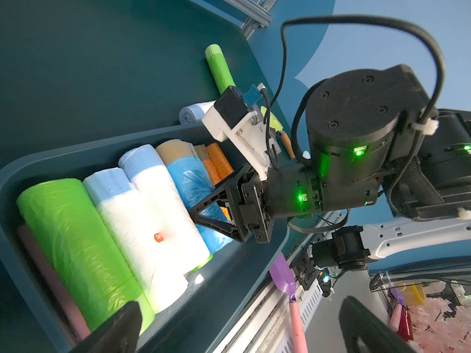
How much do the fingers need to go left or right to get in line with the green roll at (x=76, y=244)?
For the green roll at (x=76, y=244): 13.1 cm left.
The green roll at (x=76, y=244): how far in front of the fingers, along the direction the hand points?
6.2 cm ahead.
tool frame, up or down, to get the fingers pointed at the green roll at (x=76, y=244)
Shift down.
